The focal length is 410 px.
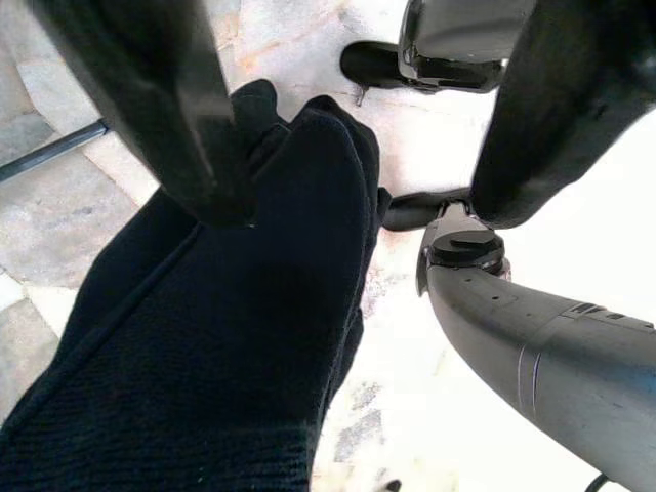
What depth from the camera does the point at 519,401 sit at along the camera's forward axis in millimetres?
240

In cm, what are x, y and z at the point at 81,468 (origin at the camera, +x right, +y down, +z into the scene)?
(-4.9, 4.4, 7.9)

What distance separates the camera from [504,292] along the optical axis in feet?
0.95

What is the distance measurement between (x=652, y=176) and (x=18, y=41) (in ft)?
3.55

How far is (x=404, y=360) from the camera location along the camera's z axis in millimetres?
855

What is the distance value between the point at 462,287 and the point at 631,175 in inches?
24.14

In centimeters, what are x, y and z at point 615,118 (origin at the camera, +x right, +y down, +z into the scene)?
(4.4, -2.0, 6.1)

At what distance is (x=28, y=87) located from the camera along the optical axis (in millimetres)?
650

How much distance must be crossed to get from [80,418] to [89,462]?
11 mm

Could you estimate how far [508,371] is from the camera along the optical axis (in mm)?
244

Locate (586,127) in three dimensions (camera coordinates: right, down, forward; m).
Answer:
(0.041, -0.019, 0.064)

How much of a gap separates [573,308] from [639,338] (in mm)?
46

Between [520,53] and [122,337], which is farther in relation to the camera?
[122,337]

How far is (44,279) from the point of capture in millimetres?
771

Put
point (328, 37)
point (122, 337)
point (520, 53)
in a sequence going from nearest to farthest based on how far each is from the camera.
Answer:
1. point (520, 53)
2. point (122, 337)
3. point (328, 37)

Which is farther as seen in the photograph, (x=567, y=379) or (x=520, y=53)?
(x=567, y=379)

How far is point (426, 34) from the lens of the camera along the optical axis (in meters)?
0.31

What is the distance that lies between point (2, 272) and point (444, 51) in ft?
2.82

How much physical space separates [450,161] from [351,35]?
26.4 cm

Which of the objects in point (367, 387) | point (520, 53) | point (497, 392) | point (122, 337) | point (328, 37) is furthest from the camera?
point (367, 387)

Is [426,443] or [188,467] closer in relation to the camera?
[188,467]

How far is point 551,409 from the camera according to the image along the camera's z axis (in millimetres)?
216

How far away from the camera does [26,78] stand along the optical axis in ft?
2.12
